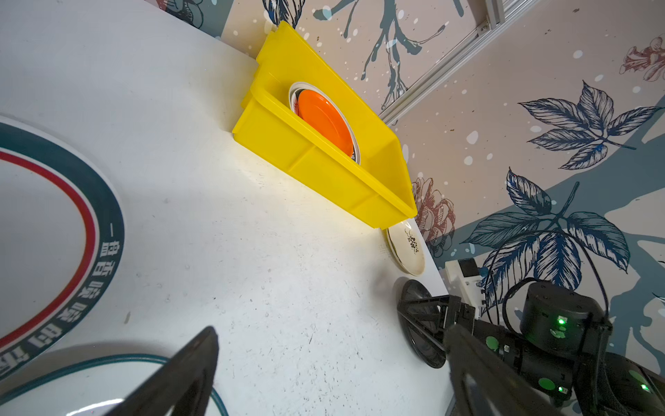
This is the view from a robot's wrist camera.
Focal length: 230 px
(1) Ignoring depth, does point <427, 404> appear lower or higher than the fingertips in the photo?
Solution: lower
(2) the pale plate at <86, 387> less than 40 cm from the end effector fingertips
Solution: yep
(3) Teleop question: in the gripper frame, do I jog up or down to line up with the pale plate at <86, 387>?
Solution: down
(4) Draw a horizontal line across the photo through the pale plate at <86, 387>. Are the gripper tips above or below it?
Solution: above
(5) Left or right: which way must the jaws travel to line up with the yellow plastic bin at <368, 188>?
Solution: right
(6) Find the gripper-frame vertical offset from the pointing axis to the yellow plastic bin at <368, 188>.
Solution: 7.5 cm down
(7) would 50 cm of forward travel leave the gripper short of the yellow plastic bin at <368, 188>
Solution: nope
